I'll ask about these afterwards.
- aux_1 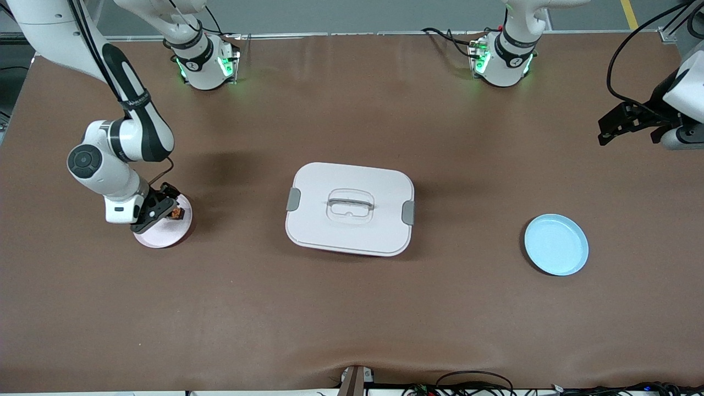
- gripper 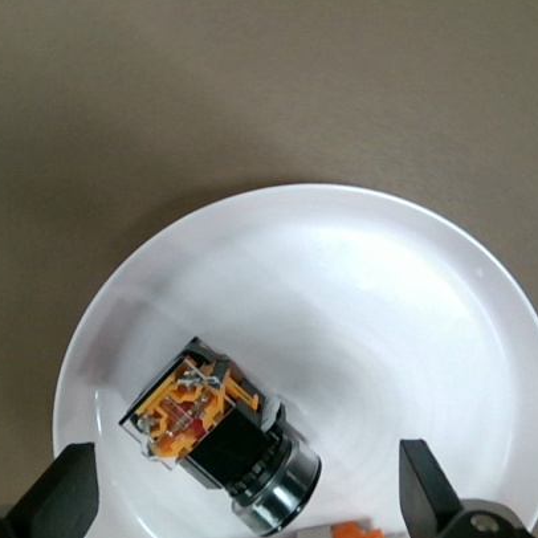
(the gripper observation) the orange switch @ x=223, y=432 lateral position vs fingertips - Left: 0.9 centimeters.
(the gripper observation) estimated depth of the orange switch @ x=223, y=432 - 17.1 centimeters.
